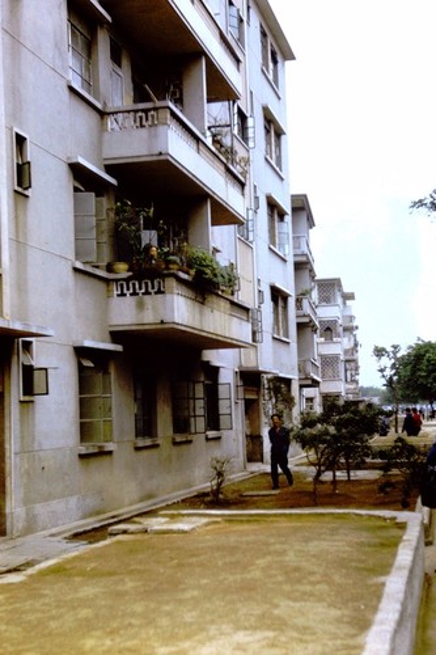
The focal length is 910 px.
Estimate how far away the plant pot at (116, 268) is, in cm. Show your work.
Opposite edges: (107, 267), (129, 267)
Actual size ≈ 39.1 cm
Apparent size = 129 − 107 = 22 px
Distance from the camera = focal length × actual size ÷ apparent size = 910 × 39.1 ÷ 22 = 1617.3 cm
